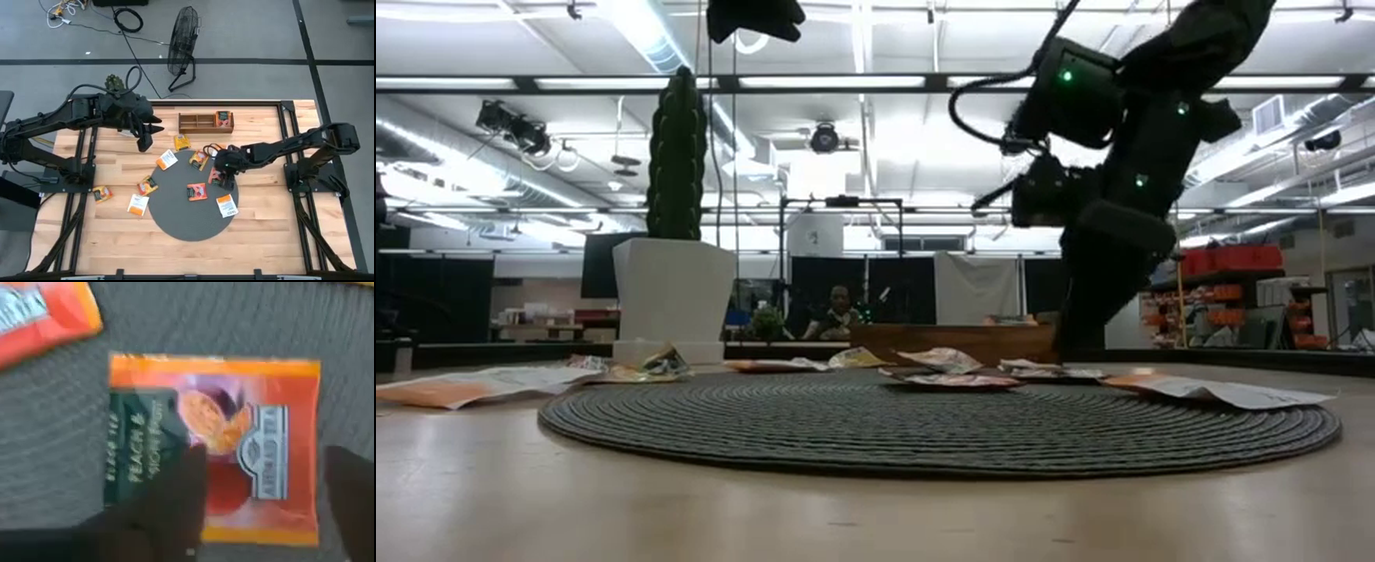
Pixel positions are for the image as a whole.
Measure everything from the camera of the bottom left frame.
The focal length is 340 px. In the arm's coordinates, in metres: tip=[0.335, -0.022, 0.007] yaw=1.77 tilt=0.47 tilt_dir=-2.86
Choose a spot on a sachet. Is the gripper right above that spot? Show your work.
Sachet: at (214, 447)
Spot straight below the gripper: (269, 458)
Offset right in the image: about -0.019 m
Offset up in the image: about 0.004 m
Image right, in the arm's axes = (cos(yaw), sin(yaw)) = (cos(1.77), sin(1.77)) = (-0.198, 0.980)
Image up, in the arm's axes = (-sin(yaw), cos(yaw)) = (-0.980, -0.198)
Move = offset right * image right + offset up * image up = -0.019 * (-0.198, 0.980) + 0.004 * (-0.980, -0.198) = (0.000, -0.019) m
Target = tip + move = (0.335, -0.022) + (0.000, -0.019) = (0.335, -0.041) m
Distance to move = sqrt(0.000^2 + (-0.019)^2) = 0.019 m
Lined up (within 0.02 m)? 0.019 < 0.02, so yes
